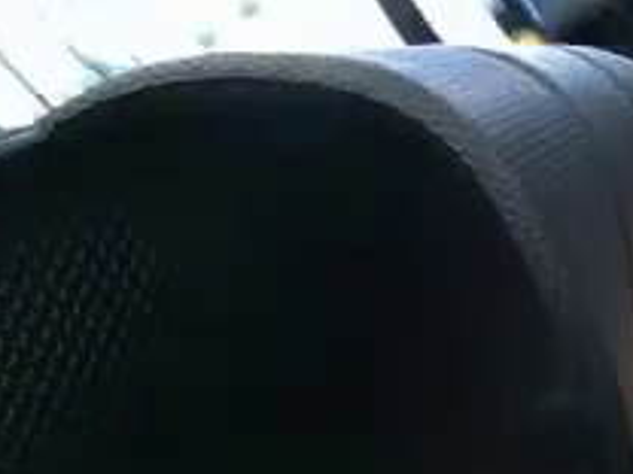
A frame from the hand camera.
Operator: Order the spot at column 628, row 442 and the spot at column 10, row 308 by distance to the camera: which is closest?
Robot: the spot at column 628, row 442
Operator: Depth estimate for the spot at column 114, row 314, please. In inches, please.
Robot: 5.1 inches
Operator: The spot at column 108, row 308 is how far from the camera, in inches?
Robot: 5.1 inches
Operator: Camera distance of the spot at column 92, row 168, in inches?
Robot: 4.9 inches
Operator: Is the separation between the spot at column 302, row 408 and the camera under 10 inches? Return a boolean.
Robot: true
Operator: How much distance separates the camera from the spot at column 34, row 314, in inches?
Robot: 5.0 inches
